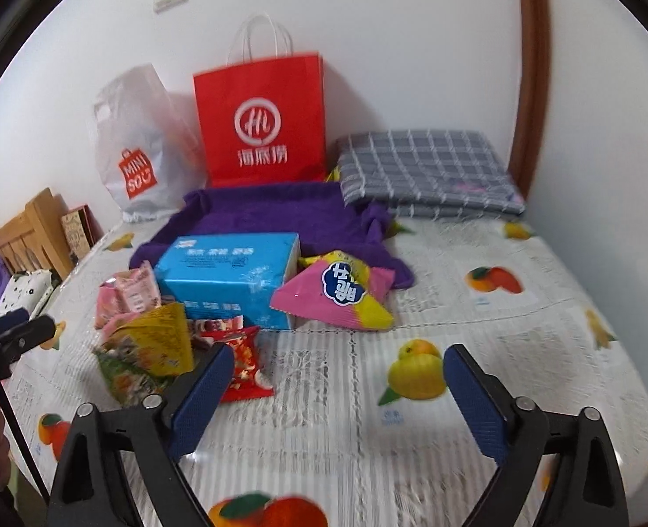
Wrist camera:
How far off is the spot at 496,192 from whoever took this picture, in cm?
40.3 centimeters.

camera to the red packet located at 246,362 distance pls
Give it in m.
0.200 meters.

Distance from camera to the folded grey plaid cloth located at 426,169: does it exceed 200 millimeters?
Yes.

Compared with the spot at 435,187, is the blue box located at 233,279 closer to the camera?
Yes.

